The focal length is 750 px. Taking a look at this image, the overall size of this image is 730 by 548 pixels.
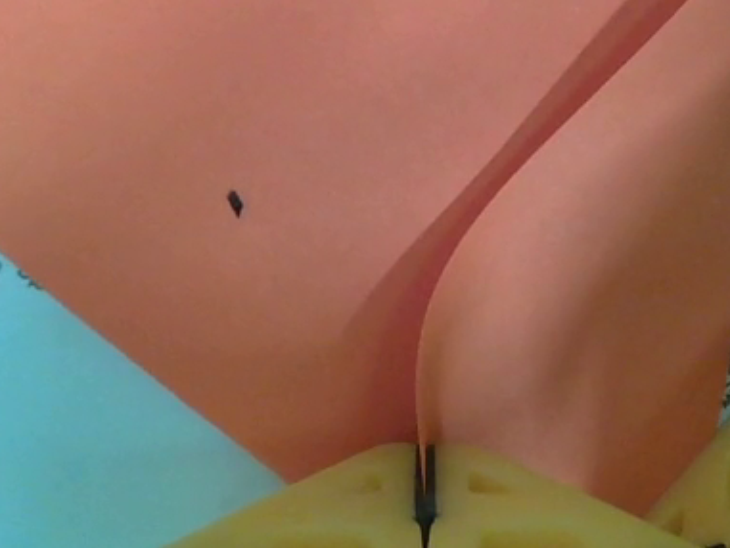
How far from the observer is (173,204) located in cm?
8.0

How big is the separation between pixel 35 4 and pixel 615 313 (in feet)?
0.244

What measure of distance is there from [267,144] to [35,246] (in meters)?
0.026

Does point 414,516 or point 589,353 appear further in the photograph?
point 589,353

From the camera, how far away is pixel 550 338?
9.2 cm

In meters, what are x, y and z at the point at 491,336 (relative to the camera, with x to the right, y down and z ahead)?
(0.015, 0.007, 0.090)

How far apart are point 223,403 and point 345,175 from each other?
30mm

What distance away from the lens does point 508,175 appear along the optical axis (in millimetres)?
86

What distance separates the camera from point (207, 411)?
88mm

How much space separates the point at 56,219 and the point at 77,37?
18 millimetres

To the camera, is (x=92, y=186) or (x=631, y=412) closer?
(x=92, y=186)

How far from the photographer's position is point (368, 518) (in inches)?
2.93

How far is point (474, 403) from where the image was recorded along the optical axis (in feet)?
0.304

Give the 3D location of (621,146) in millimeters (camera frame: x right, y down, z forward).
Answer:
(31, -15, 87)

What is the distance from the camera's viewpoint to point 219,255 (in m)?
0.082

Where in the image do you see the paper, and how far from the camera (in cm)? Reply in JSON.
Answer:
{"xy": [271, 35], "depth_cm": 7.7}

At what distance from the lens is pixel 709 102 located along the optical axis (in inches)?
3.51
